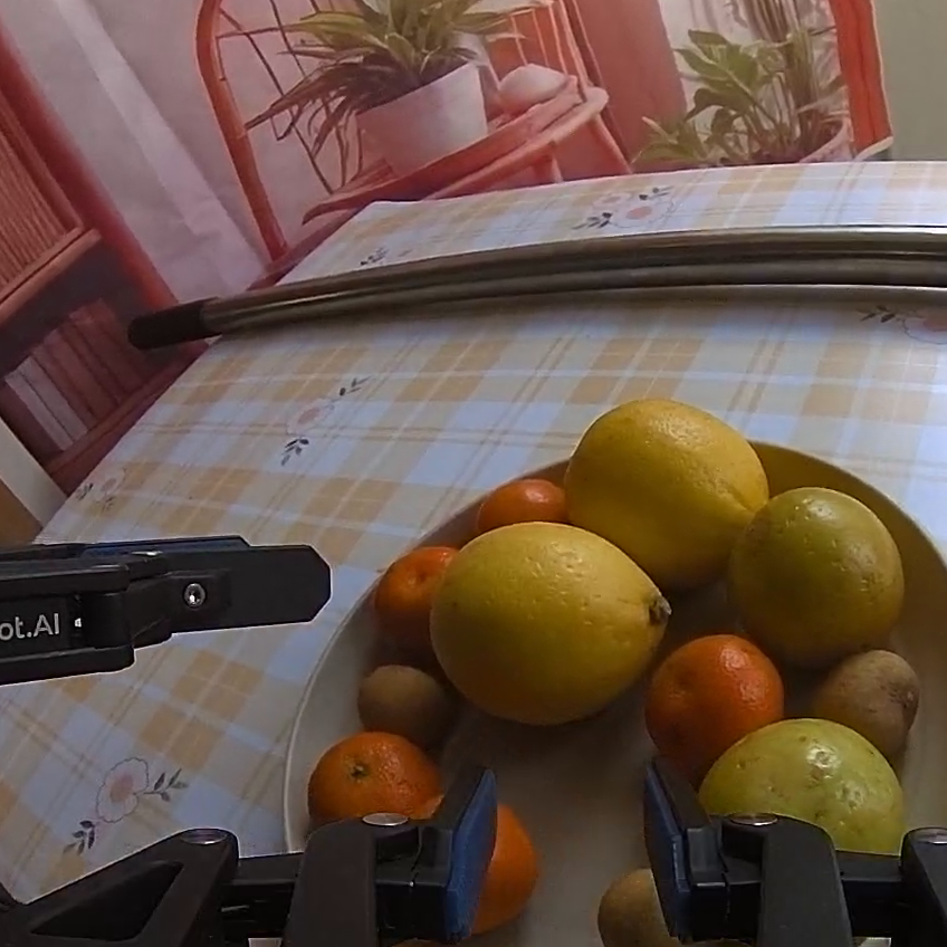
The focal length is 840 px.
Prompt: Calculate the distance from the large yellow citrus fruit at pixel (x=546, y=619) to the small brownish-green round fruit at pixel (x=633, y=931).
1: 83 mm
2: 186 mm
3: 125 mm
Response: 1

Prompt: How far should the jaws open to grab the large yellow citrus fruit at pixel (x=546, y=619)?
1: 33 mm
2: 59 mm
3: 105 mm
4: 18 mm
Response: 2

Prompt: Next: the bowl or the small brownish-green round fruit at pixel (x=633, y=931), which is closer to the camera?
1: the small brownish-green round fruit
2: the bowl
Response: 1

